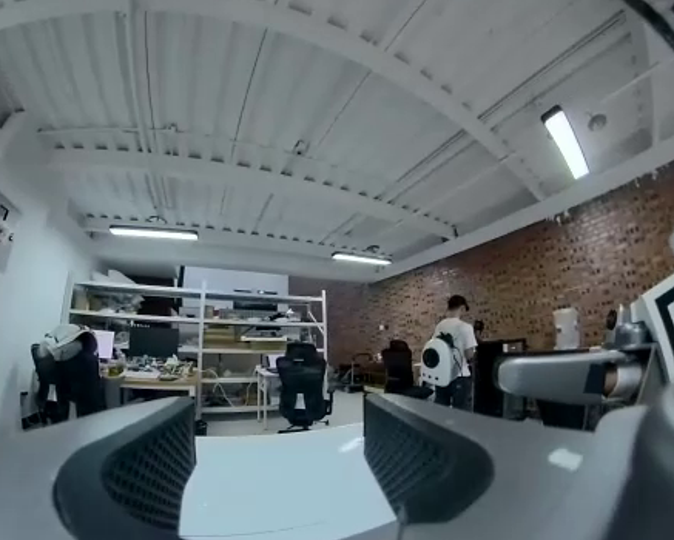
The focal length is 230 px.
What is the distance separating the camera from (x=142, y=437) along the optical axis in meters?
0.039

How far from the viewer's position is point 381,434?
0.256ft

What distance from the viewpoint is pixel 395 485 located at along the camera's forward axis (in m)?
0.061

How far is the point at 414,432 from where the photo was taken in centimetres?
6.2

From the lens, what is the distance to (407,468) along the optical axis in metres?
0.059

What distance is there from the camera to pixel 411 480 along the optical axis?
0.056 metres

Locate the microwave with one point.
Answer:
(273, 492)
